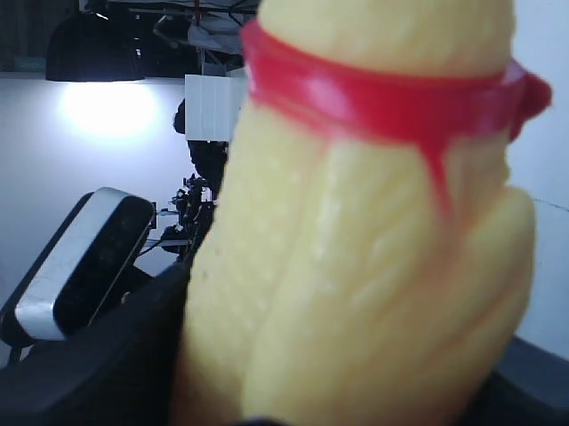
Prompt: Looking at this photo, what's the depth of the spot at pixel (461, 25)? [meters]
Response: 0.061

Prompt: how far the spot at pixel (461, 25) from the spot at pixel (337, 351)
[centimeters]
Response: 5.0

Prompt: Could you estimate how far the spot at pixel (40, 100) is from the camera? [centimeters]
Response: 386.9

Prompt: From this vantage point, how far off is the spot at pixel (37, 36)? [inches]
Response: 160.2

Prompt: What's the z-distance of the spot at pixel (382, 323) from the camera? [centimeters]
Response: 6.6

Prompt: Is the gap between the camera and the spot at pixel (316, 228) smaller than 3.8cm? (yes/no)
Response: no

